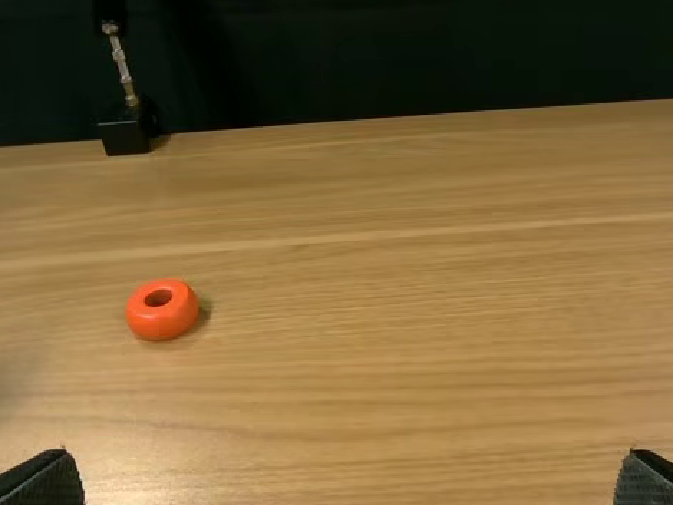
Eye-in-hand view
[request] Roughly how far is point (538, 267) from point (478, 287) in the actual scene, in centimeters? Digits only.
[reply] 5
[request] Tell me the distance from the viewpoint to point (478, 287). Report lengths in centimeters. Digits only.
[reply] 36
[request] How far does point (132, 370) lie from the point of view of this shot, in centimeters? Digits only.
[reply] 32
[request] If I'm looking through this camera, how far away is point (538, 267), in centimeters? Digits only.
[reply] 37
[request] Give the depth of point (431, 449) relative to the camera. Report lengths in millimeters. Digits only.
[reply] 260
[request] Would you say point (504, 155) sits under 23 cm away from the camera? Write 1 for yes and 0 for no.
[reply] 0
